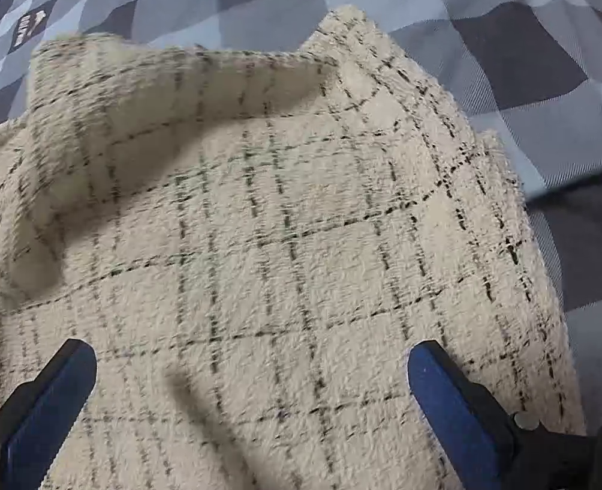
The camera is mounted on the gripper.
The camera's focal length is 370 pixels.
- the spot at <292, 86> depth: 5.8 inches
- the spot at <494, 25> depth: 6.7 inches
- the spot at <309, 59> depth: 5.8 inches
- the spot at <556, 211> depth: 5.5 inches
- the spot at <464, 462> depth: 2.8 inches
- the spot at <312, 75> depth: 5.8 inches
